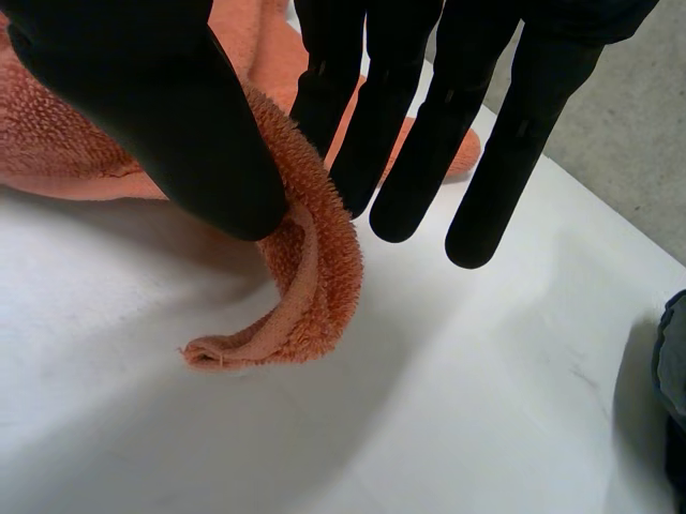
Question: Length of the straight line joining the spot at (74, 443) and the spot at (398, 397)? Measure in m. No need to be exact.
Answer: It comes to 0.11 m.

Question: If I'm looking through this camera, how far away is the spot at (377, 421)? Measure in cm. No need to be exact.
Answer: 16 cm, roughly.

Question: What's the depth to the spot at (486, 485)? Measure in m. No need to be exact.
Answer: I'd estimate 0.16 m.

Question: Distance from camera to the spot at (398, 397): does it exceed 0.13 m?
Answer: yes

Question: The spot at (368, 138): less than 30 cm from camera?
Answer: yes

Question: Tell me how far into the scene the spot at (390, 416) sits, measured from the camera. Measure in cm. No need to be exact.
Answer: 16 cm or so.

